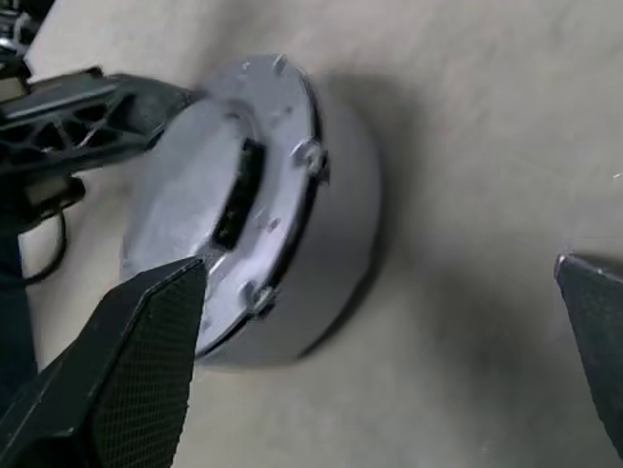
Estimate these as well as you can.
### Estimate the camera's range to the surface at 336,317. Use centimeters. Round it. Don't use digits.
thirteen centimetres

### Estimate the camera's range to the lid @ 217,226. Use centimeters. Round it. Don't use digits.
twelve centimetres

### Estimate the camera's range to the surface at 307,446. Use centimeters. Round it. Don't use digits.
thirteen centimetres

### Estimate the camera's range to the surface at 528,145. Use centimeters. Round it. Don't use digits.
eleven centimetres

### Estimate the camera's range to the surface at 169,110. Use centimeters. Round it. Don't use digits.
sixteen centimetres

